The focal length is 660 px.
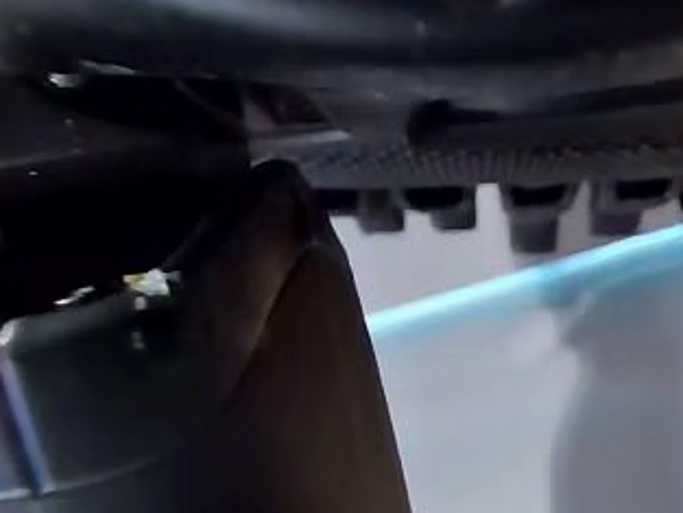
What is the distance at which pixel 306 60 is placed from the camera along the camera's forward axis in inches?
2.30

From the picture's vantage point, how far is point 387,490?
0.079 meters

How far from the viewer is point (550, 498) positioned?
0.183m

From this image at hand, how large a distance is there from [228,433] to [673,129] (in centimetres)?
5.5

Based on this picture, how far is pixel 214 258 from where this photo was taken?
61 millimetres

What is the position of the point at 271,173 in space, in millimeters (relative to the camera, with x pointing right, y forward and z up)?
(-7, 73, 9)

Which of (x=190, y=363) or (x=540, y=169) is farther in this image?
(x=540, y=169)

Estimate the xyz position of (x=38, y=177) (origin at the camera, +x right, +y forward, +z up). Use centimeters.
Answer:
(-3.0, 7.0, 0.8)

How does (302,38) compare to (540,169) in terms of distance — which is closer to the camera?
(302,38)

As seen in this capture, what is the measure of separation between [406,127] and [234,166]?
19mm

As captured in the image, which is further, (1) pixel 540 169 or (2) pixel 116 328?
(1) pixel 540 169

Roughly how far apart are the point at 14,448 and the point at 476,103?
1.97 inches

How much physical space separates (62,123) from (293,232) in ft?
0.082

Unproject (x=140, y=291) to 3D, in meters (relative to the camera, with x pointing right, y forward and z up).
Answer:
(-0.017, 0.058, -0.003)

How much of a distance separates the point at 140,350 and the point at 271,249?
1.7cm

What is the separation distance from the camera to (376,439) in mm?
78

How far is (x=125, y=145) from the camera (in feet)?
0.228

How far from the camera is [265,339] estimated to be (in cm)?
6.3

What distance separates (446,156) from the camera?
7.8cm

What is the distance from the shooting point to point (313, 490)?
6.6cm
